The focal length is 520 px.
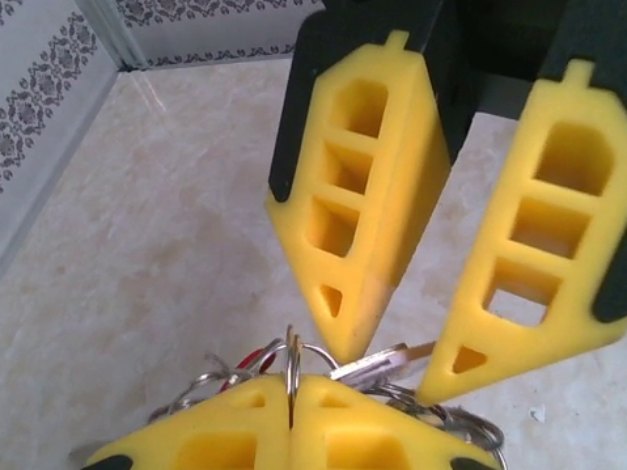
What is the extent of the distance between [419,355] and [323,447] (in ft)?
0.159

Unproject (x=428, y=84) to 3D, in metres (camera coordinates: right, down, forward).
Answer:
(0.022, -0.029, 0.100)

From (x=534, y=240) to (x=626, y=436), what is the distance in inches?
14.35

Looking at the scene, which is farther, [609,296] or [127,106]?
[127,106]

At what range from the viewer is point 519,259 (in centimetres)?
8.8

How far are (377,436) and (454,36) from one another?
80mm

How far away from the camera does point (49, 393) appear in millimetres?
513

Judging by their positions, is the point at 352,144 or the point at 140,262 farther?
the point at 140,262

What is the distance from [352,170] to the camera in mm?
110

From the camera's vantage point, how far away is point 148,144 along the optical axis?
701 millimetres

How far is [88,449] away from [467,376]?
0.475m

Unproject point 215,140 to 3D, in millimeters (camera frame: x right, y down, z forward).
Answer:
(-130, -125, 673)

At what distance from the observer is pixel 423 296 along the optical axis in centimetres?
48.1

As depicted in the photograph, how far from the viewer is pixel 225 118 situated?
2.274 feet

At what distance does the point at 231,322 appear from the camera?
0.512 m

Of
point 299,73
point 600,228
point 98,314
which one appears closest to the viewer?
point 600,228

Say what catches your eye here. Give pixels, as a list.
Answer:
- thin grey keyring (291, 358)

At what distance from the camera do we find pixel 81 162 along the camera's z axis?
2.341ft
